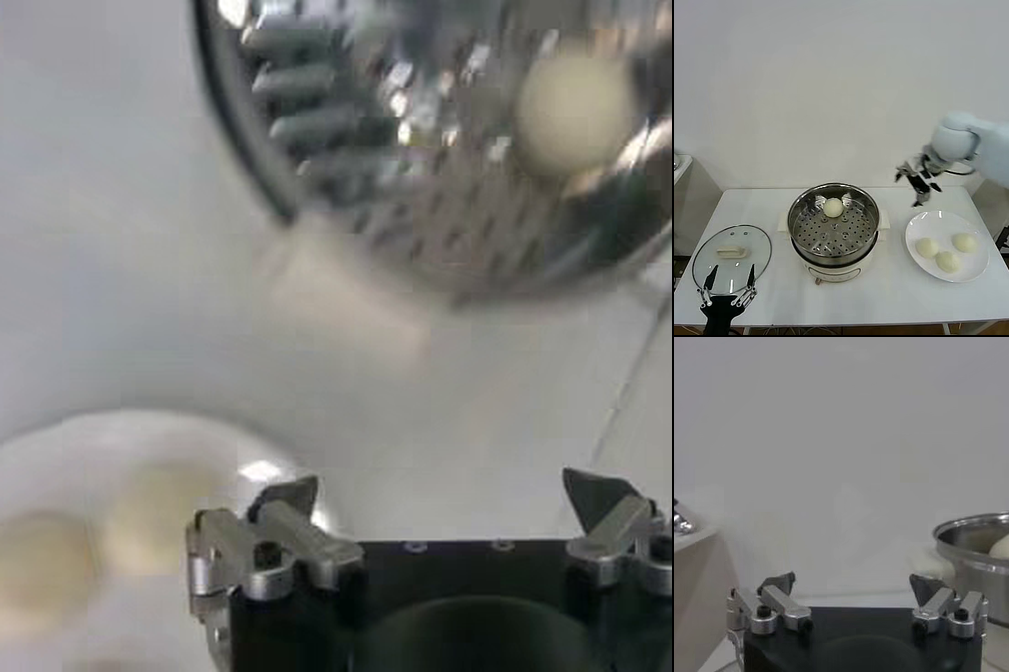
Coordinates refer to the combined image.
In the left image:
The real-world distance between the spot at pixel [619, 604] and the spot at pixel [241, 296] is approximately 36.2 cm.
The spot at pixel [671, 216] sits 29.9 cm from the camera.
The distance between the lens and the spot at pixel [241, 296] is 46.1 cm.
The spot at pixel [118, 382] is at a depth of 44.5 cm.
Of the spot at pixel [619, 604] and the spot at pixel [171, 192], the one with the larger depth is the spot at pixel [171, 192].
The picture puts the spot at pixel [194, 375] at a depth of 45.6 cm.
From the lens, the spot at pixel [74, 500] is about 44.0 cm away.
